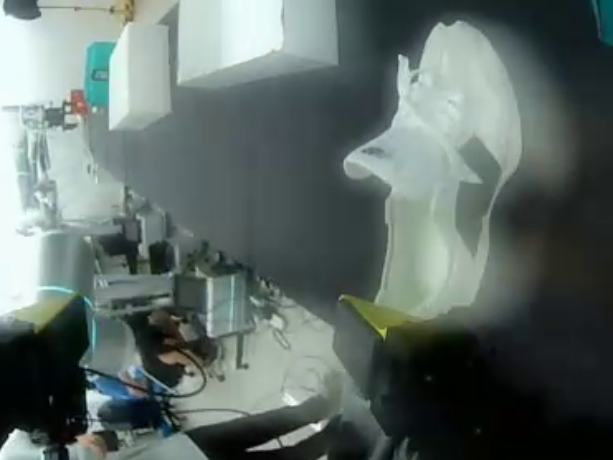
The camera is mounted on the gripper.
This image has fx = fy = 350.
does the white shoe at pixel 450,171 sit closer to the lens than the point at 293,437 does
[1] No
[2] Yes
2
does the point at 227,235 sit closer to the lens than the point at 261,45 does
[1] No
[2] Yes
1
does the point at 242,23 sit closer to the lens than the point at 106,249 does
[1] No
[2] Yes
2
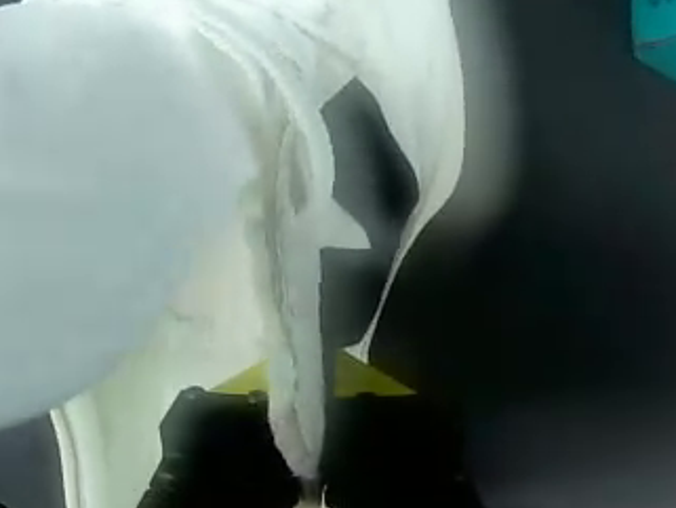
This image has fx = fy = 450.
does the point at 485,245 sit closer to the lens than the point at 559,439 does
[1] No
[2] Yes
2
